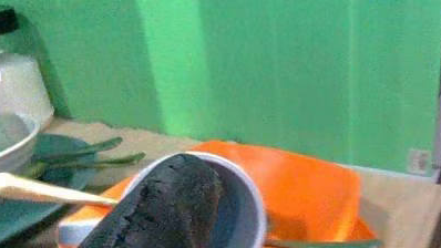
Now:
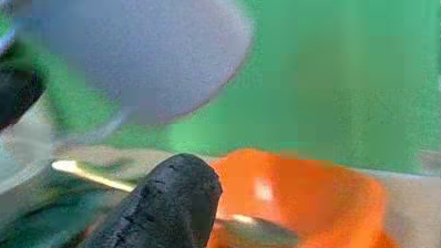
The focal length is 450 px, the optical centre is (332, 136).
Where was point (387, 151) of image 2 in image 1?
[379, 147]
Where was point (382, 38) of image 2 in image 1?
[382, 33]
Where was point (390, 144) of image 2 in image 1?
[383, 141]
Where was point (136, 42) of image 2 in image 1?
moved
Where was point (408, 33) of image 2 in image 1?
[408, 30]
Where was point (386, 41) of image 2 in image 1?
[385, 37]
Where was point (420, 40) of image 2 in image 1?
[419, 38]
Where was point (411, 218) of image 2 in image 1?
[398, 217]
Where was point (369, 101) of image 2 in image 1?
[364, 96]
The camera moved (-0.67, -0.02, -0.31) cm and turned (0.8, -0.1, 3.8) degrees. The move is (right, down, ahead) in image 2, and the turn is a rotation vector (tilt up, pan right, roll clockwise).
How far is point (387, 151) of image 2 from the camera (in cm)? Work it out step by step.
Same point in image 1: (379, 147)
Lens distortion: small
With the camera's turn undone = (379, 147) rotated by (-0.8, 0.1, -3.8) degrees = (381, 150)
Parallax in x = 381 - 387 = -6 px, too small to triangulate
Depth ~ 46.6 cm
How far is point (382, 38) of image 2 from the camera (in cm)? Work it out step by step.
Same point in image 1: (382, 33)
Lens distortion: small
With the camera's turn undone = (382, 33) rotated by (-0.8, 0.1, -3.8) degrees = (376, 36)
Parallax in x = 376 - 382 = -6 px, too small to triangulate
Depth ~ 42.0 cm
